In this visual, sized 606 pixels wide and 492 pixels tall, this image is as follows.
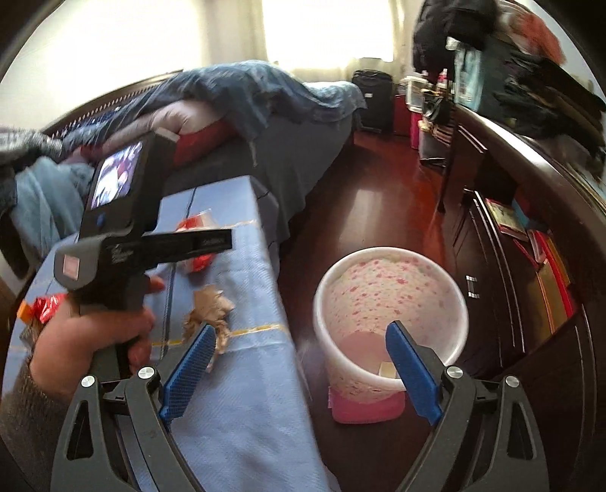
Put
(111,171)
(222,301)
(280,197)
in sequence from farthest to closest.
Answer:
(280,197) > (222,301) > (111,171)

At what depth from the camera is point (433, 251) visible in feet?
3.039

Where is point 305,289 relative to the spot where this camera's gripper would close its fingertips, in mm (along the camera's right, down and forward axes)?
(22, 70, 710)

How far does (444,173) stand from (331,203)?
654mm

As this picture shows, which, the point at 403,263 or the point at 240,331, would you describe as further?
the point at 403,263

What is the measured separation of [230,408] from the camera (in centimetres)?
13.8

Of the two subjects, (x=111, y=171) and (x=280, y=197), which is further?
(x=280, y=197)

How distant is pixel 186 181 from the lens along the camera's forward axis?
0.488 meters

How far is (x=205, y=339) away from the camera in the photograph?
0.099m

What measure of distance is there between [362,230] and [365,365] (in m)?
0.726

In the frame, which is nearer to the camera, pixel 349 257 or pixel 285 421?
pixel 285 421

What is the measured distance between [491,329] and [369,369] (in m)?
0.311

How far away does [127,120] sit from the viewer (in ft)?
1.498

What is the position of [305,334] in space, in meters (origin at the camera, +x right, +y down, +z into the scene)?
(0.019, 0.234, 0.711)

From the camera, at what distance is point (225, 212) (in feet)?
1.054

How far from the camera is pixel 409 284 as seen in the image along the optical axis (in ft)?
1.224

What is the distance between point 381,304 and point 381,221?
2.496 feet

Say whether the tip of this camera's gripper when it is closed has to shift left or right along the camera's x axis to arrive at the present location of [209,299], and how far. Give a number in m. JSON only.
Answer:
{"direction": "left", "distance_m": 0.071}

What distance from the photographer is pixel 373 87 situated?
1.803 meters

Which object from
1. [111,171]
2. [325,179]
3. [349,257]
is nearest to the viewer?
[111,171]

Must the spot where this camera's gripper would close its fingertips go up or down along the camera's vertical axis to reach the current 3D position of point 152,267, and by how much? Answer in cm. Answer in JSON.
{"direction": "up", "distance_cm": 3.2}

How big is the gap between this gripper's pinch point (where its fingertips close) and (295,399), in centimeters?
6.5

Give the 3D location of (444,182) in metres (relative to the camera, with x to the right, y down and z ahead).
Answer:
(0.770, -0.412, 1.006)

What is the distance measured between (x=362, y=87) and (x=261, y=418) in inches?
103.57

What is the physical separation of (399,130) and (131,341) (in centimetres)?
272.3

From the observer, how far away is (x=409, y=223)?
107.8 centimetres

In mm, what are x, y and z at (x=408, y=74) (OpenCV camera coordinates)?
(1211, -2055, 1735)
